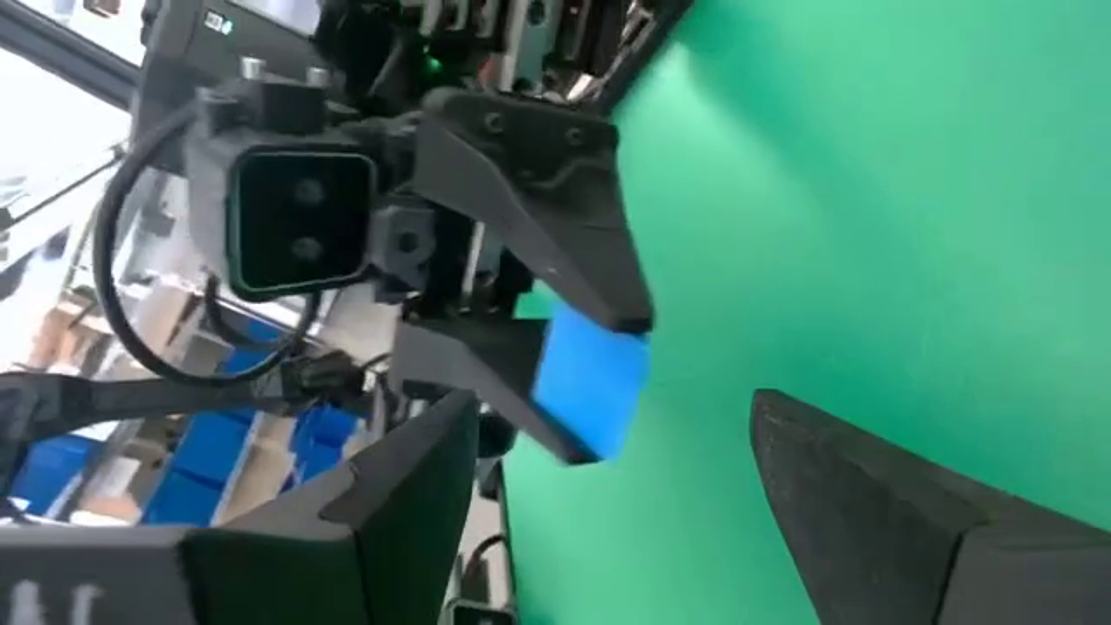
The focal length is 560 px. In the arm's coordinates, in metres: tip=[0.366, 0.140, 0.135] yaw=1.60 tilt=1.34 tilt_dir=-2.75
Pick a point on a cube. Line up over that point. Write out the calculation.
Cube: pixel (587, 386)
Spot straight below the gripper: (976, 560)
Offset right in the image ≈ -0.009 m
Offset up in the image ≈ 0.012 m
Image right, in the arm's axes = (cos(yaw), sin(yaw)) = (cos(1.60), sin(1.60)) = (-0.029, 1.000)
Image up, in the arm's axes = (-sin(yaw), cos(yaw)) = (-1.000, -0.029)
Move = offset right × image right + offset up × image up = -0.009 × (-0.029, 1.000) + 0.012 × (-1.000, -0.029) = (-0.012, -0.009) m
New position = tip + move = (0.366, 0.140) + (-0.012, -0.009) = (0.354, 0.131) m
Distance to move = √((-0.012)² + (-0.009)²) = 0.015 m
Lined up already (within 0.02 m)? 0.015 < 0.02, so yes
